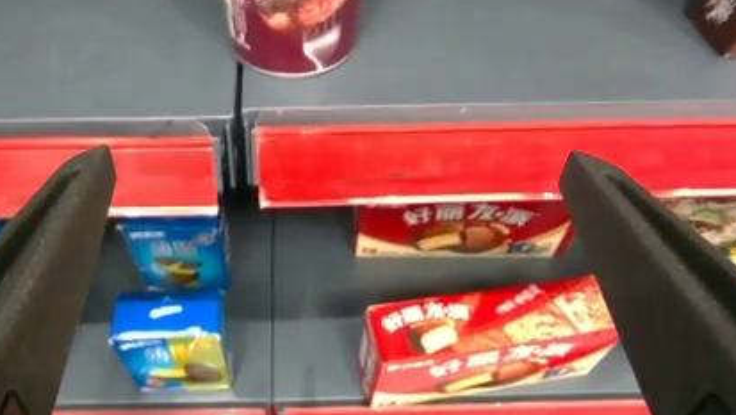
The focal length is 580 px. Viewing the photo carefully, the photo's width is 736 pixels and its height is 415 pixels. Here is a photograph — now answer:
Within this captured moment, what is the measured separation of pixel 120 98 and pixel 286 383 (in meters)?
0.42

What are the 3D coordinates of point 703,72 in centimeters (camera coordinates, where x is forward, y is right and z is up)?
(30.2, 16.3, 6.7)

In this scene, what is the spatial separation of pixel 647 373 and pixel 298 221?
63.9 cm

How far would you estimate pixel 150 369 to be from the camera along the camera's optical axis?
544 millimetres

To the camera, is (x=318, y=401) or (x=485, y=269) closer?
(x=318, y=401)

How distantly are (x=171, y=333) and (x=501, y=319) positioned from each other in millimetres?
296

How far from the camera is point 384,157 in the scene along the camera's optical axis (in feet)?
0.91

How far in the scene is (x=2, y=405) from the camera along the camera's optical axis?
0.234ft

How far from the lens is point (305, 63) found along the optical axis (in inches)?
10.88

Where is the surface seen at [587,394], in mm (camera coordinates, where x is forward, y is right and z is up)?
(626, 220, -190)

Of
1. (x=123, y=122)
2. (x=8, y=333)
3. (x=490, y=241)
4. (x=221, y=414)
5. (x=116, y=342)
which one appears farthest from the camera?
(x=490, y=241)

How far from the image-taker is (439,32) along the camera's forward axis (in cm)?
31.1

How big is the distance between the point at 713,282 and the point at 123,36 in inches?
11.56

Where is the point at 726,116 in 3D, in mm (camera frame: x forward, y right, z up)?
(288, 165, 43)

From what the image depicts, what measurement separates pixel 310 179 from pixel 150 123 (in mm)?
80

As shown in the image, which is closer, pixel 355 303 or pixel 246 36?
pixel 246 36

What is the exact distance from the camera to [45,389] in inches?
3.35

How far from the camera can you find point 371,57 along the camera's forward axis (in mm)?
295

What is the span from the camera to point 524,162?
0.29 meters

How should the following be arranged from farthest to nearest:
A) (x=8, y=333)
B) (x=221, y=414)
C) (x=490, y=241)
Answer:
(x=490, y=241) → (x=221, y=414) → (x=8, y=333)

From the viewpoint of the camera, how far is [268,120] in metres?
0.27

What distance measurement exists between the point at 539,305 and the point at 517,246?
0.496ft

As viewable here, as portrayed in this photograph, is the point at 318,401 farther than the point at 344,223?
No
